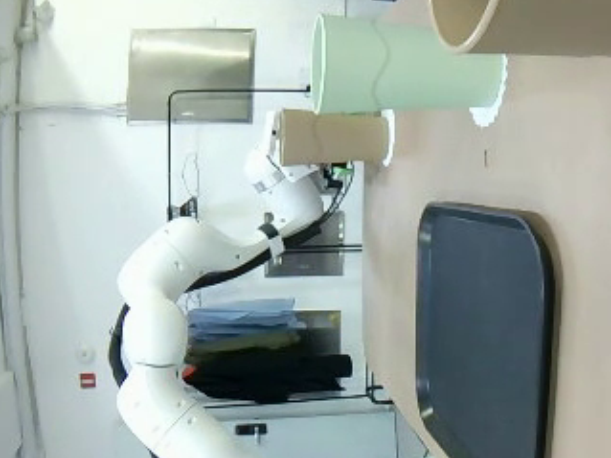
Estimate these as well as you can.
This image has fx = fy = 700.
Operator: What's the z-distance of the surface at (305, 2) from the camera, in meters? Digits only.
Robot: 4.335
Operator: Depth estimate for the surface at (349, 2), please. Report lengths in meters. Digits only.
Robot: 4.384
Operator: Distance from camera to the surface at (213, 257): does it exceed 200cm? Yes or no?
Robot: No
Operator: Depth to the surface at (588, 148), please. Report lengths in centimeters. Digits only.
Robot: 43.2
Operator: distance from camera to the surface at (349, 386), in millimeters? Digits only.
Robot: 4482
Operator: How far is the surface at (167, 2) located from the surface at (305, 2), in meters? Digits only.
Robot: 0.873
